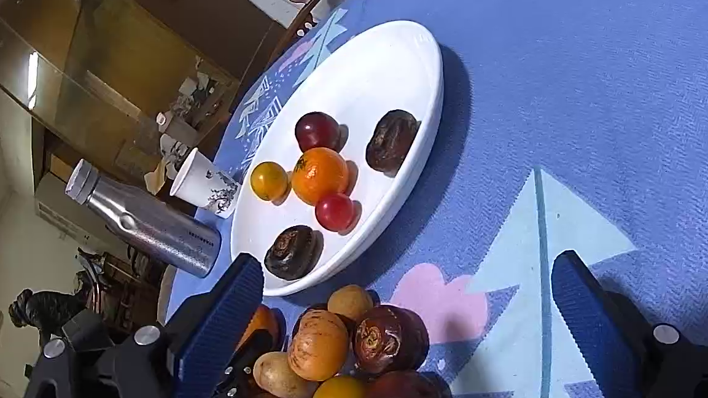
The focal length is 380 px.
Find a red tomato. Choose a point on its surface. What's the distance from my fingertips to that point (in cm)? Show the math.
Where the fingertips would meet: at (412, 255), depth ≈ 12.9 cm
Red tomato: at (333, 210), depth ≈ 24.7 cm
Forward = object depth - fingertip depth = 24.7 - 12.9 = 11.8 cm
Right of the fingertips ≈ -5.2 cm
Down from the fingertips ≈ 0.3 cm
Straight-line distance = sqrt(forward^2 + right^2 + down^2) = sqrt(11.8^2 + (-5.2)^2 + 0.3^2) = 12.9 cm
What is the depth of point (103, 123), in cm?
145.6
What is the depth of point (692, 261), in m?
0.12
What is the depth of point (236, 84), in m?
1.19
